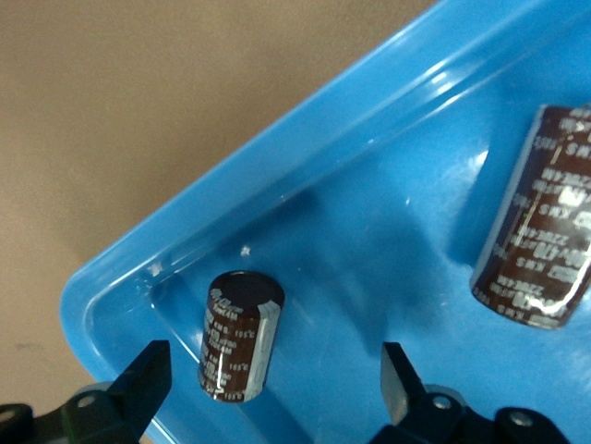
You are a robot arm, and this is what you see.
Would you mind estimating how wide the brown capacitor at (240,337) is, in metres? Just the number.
0.027
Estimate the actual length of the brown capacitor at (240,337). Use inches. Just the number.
2.1
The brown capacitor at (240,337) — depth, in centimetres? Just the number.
12.9
